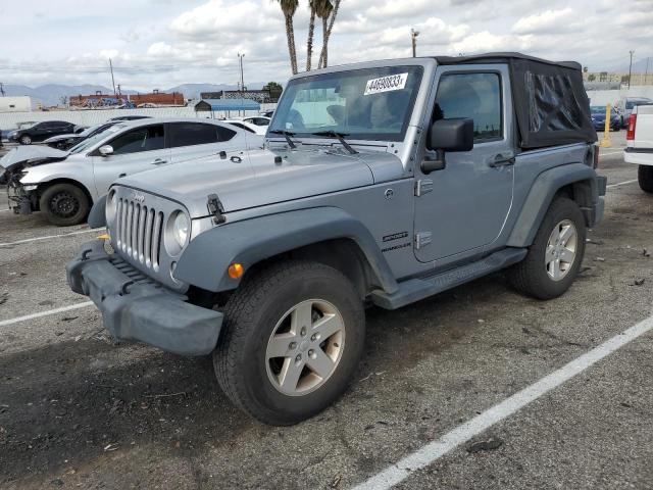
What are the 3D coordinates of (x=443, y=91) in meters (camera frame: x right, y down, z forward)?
(0.76, -1.00, 3.60)

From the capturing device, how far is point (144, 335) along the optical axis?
2.59 m

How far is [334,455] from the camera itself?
2742mm

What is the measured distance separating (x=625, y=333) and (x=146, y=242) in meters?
3.42

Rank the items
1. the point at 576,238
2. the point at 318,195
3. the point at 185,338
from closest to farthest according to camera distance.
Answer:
the point at 185,338 → the point at 318,195 → the point at 576,238

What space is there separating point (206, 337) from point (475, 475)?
141cm

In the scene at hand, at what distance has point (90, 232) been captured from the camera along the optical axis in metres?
8.20

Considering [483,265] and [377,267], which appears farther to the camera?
[483,265]

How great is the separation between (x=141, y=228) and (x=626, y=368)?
3129 millimetres

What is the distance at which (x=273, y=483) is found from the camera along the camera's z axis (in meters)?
2.56

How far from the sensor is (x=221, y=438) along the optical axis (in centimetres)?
292

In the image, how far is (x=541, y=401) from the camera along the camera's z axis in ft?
10.4

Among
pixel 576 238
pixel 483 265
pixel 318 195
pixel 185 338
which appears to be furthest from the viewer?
pixel 576 238

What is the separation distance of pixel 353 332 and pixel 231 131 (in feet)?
23.7

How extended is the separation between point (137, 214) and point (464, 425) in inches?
85.7

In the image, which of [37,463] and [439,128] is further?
[439,128]

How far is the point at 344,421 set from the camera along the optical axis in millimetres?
3037

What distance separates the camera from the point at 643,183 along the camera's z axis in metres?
9.83

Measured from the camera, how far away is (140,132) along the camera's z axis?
348 inches

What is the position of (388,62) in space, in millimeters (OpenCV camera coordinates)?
(417, -1232, 3717)

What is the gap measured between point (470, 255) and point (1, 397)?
3230mm

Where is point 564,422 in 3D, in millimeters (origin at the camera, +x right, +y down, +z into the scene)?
(1281, 952, 2955)

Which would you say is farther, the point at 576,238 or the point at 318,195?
the point at 576,238
